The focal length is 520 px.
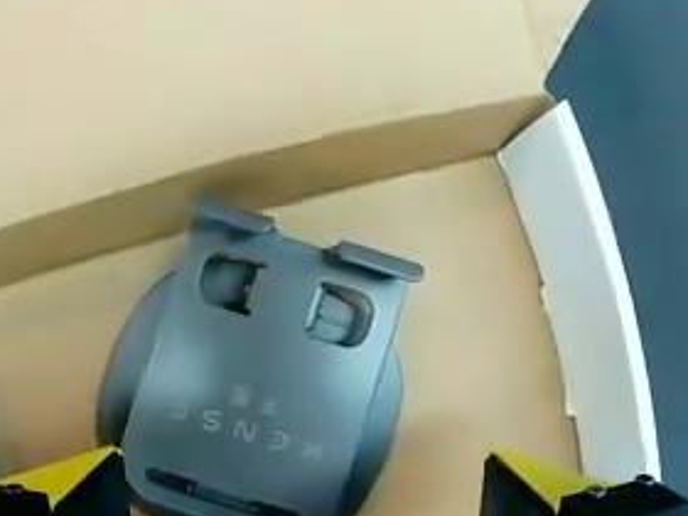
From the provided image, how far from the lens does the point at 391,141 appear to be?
125 mm

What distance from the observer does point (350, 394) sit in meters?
0.124

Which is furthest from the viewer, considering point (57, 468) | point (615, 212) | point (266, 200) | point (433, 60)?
point (615, 212)

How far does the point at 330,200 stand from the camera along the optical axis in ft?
0.484

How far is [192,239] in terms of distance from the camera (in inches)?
4.91

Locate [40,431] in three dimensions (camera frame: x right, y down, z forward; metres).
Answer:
(-0.089, 0.051, 0.128)

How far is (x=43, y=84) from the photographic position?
3.61 inches

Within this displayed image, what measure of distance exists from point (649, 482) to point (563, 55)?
15.1 cm

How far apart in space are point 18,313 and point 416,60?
13.0 cm

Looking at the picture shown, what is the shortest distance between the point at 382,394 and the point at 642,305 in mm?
100

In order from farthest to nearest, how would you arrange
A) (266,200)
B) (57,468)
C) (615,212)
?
(615,212)
(266,200)
(57,468)

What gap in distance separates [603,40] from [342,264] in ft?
0.467

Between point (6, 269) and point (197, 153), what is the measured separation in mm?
68

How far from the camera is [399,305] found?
0.126 m

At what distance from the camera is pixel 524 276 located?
0.503 feet

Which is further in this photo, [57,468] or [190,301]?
[190,301]

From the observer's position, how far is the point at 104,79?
9.5 centimetres

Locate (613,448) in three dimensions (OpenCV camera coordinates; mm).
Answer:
(79, 54, 128)

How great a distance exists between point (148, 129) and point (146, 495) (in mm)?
90

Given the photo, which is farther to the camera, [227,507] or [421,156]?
[421,156]

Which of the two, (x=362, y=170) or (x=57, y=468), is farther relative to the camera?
(x=362, y=170)

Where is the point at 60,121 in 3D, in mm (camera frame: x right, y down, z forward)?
(-59, -29, 95)

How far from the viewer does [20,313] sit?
0.432ft
